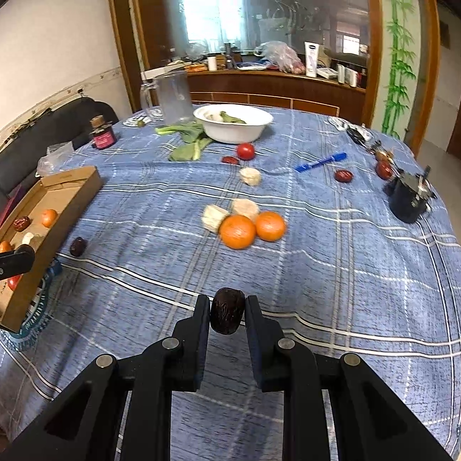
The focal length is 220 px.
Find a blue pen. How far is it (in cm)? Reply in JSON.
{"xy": [320, 163], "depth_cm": 32.8}
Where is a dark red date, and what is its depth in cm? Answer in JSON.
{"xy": [227, 311], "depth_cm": 11.5}
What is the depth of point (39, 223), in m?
0.299
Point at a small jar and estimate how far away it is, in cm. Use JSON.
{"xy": [103, 137], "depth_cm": 44.4}
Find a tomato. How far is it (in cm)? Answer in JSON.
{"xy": [244, 151], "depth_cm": 33.3}
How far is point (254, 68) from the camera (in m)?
0.728
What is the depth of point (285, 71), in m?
0.668
